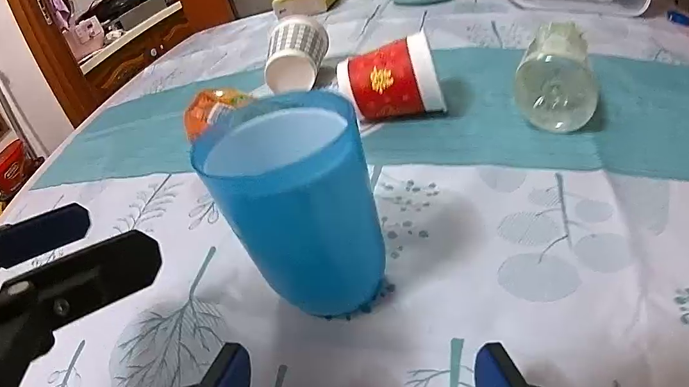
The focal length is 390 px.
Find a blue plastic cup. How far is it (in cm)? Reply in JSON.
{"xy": [284, 169], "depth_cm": 12.7}
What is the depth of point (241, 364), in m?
0.111
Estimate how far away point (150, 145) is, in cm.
40.6
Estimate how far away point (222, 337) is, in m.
0.206
